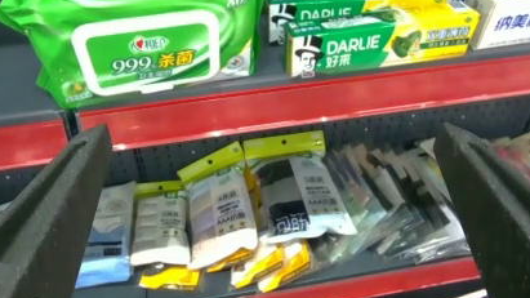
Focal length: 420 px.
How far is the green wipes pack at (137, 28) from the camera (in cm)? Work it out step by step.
Real size ≈ 18.9 cm
Endpoints: (32, 45), (260, 10)
Size in the image = √((260 - 32)² + (45 - 10)²) = 231 px
Depth = focal length × real size / size in the image = 420 × 18.9 / 231 = 34.4 cm
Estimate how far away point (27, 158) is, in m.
0.406
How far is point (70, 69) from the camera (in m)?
0.355
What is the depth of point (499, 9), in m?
0.406
